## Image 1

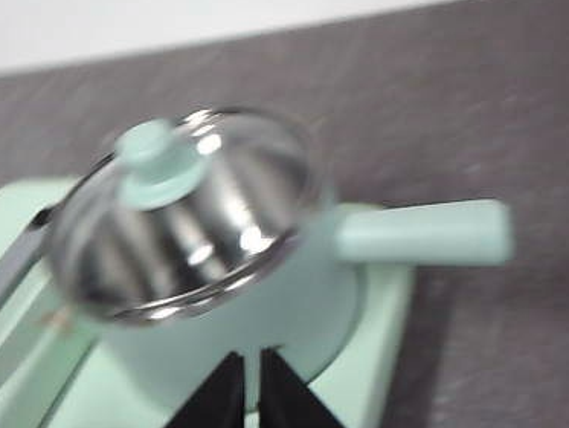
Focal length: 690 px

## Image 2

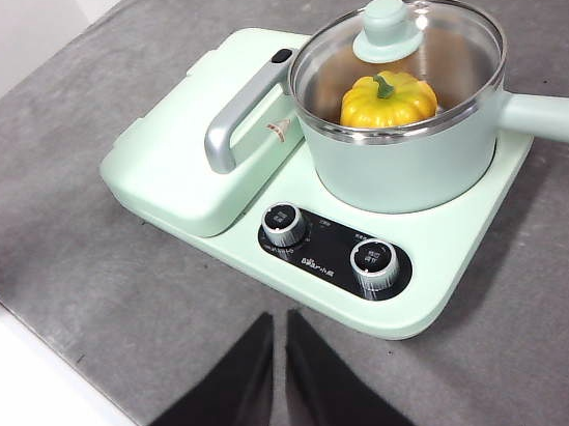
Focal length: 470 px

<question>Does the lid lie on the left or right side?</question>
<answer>Right.</answer>
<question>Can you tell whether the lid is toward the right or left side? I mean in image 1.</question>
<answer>Left.</answer>
